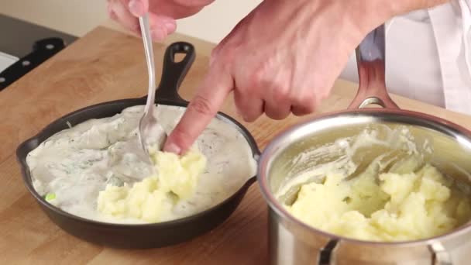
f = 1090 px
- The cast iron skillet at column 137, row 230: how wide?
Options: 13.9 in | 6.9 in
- 6.9 in
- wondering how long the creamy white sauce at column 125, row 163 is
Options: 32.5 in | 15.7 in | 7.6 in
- 7.6 in
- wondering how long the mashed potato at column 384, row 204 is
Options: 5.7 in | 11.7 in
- 5.7 in
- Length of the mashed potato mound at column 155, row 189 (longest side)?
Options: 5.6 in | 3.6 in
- 3.6 in
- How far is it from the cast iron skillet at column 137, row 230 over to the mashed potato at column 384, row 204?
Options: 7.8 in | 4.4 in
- 7.8 in
